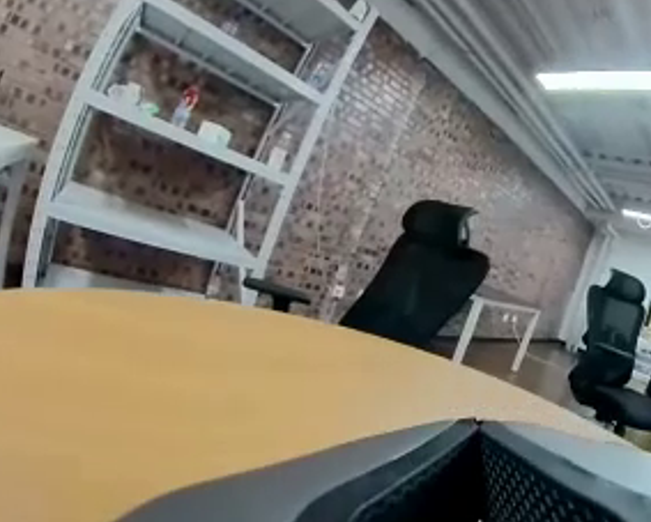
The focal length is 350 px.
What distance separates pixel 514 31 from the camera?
218.6 centimetres

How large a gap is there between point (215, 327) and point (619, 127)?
3.88 m

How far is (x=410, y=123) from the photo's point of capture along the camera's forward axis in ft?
8.15

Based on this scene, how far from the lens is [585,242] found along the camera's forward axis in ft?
14.46

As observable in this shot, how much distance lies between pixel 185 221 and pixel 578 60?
3.05 meters

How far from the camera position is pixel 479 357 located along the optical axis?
311.1cm

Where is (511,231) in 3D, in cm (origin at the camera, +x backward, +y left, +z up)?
(-341.5, -199.8, 32.1)

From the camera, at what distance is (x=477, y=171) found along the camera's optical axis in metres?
2.92

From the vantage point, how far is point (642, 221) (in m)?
3.33

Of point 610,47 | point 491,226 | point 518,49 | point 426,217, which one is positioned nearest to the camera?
point 426,217

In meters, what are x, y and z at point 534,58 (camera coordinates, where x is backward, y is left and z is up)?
(-2.368, -1.693, 1.836)

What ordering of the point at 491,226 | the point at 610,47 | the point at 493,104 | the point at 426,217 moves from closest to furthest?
1. the point at 426,217
2. the point at 610,47
3. the point at 493,104
4. the point at 491,226

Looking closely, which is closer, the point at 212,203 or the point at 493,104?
the point at 212,203

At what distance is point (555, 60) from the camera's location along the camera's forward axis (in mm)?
2221

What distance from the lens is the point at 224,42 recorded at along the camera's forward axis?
1293mm

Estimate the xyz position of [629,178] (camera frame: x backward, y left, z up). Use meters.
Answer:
(-3.007, -3.569, 1.019)

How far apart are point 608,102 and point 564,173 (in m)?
1.65

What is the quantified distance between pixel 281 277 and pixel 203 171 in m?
0.81

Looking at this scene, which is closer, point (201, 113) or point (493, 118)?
point (201, 113)

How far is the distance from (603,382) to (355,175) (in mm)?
2062

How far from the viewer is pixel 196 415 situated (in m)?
0.35

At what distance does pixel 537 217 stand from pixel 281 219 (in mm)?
3296

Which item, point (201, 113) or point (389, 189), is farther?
point (389, 189)
